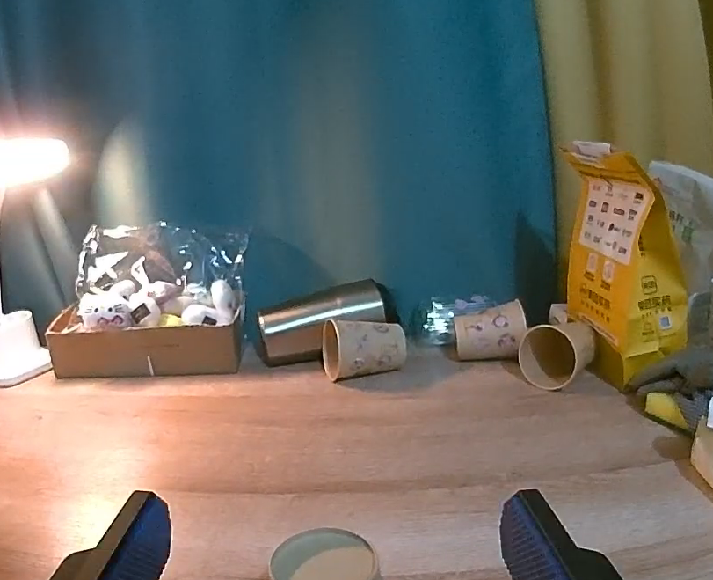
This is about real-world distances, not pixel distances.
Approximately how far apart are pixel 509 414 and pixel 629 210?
24.6 centimetres

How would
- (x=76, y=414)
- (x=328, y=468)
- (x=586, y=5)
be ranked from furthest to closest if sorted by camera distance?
(x=586, y=5)
(x=76, y=414)
(x=328, y=468)

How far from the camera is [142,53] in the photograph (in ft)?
1.997

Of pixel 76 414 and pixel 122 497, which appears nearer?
pixel 122 497

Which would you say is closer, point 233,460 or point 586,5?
point 233,460

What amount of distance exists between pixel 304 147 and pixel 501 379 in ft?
1.214

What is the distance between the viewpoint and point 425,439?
477mm

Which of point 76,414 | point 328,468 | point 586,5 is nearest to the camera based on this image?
point 328,468

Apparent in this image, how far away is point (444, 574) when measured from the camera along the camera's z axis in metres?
0.312

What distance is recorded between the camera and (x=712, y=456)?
1.165 ft

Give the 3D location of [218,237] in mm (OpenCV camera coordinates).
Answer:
(-180, -71, 696)

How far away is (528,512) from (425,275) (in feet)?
2.059

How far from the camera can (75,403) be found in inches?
21.77

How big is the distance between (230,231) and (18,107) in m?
0.345

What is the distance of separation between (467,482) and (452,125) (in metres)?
0.445

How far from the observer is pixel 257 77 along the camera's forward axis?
63.8cm

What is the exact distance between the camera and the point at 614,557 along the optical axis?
12.11 inches

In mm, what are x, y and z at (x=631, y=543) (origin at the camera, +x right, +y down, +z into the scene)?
(198, 173, 319)

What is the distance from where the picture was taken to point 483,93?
0.654 meters

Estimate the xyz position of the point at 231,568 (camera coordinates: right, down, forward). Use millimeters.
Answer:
(-84, 185, 323)

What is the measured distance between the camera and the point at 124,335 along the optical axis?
0.601 metres

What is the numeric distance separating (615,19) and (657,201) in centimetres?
28.6

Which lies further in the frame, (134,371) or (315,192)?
(315,192)
